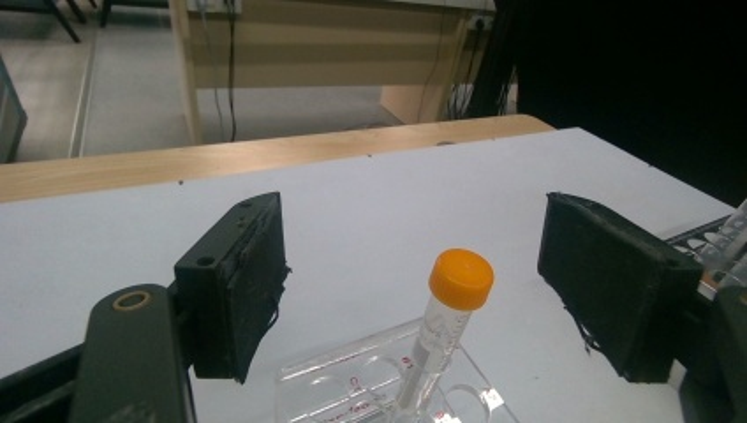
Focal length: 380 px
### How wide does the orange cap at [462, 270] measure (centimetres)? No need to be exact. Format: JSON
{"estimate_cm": 2}

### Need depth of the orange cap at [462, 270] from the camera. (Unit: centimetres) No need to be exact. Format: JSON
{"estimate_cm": 13}

